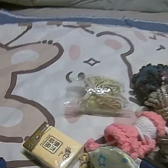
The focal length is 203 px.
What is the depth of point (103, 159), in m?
0.23
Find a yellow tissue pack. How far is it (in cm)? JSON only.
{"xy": [53, 153], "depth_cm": 27.8}
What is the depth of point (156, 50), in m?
0.49
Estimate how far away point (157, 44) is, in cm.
51.1
